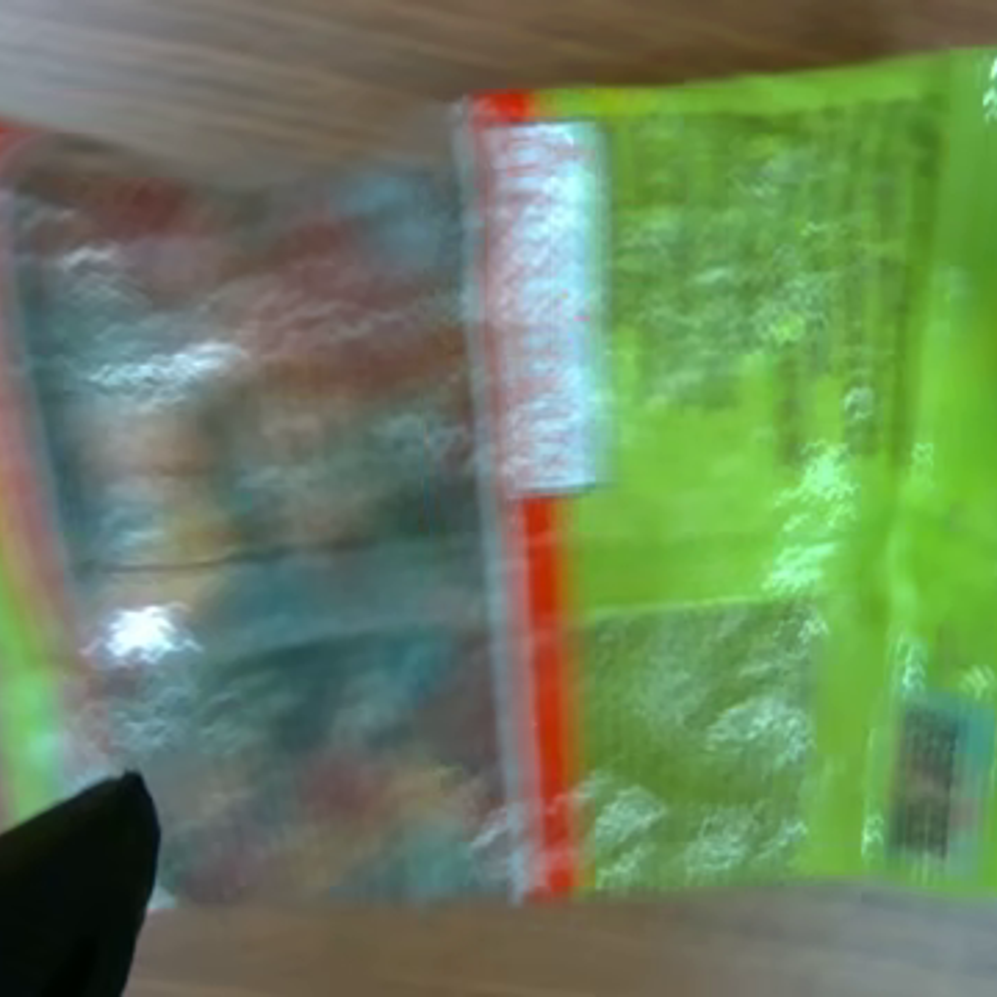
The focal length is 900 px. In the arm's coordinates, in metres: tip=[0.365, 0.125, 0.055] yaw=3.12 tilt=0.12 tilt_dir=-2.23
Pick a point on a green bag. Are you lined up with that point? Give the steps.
Green bag: at (762, 474)
Going straight down, the gripper lands at: (561, 572)
Gap right in the image ≈ 0.035 m
Gap up in the image ≈ 0.018 m
Image right, in the arm's axes = (cos(yaw), sin(yaw)) = (cos(3.12), sin(3.12)) = (-1.000, 0.022)
Image up, in the arm's axes = (-sin(yaw), cos(yaw)) = (-0.022, -1.000)
Move = gap right · image right + gap up · image up = 0.035 · (-1.000, 0.022) + 0.018 · (-0.022, -1.000) = (-0.035, -0.017) m
Goal = tip + move = (0.365, 0.125) + (-0.035, -0.017) = (0.330, 0.108) m
Length of the move = √((-0.035)² + (-0.017)²) = 0.039 m
Lined up (within 0.02 m)? 0.039 ≥ 0.02, so no
